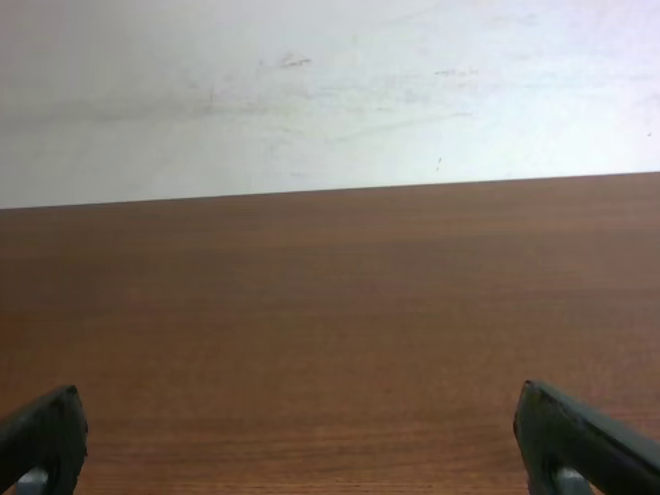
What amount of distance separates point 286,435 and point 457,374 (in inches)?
5.11

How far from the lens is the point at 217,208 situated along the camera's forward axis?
604 millimetres

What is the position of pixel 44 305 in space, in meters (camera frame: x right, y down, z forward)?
(-0.285, 0.058, 0.427)

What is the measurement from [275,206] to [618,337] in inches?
15.83

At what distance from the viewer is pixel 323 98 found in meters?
0.572

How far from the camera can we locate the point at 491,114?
0.585m

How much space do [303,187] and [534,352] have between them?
38.3 cm

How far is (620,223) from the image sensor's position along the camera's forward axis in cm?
51.0

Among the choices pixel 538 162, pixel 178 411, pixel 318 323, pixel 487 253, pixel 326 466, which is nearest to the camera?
pixel 326 466

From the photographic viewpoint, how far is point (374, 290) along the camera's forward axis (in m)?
0.422

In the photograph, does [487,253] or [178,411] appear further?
[487,253]

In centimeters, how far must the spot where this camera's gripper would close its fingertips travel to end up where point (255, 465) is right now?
20.5

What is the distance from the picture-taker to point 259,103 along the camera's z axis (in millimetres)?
574

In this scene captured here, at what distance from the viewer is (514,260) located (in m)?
0.455

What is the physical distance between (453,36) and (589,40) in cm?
16.1

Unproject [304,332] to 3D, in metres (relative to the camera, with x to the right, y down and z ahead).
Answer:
(-0.022, 0.071, 0.375)

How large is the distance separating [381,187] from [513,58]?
22.4 cm

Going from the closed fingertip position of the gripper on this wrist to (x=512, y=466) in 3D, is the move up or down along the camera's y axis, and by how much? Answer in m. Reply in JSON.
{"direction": "down", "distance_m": 0.094}

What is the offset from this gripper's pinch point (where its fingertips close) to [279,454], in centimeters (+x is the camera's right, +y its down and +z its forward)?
(-2.5, 9.5, 18.1)

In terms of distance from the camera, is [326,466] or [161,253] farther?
[161,253]

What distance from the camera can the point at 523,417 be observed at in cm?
9.6

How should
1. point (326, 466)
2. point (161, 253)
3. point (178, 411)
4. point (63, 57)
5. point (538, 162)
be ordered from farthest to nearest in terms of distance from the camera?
point (538, 162)
point (63, 57)
point (161, 253)
point (178, 411)
point (326, 466)

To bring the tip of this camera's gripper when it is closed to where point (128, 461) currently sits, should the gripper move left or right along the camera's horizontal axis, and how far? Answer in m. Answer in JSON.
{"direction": "left", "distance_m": 0.122}

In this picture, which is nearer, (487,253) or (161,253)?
(487,253)

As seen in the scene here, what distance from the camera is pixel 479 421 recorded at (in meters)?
0.293

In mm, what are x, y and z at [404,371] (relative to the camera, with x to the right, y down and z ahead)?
(55, 92, 332)

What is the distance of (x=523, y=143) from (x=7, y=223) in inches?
28.46
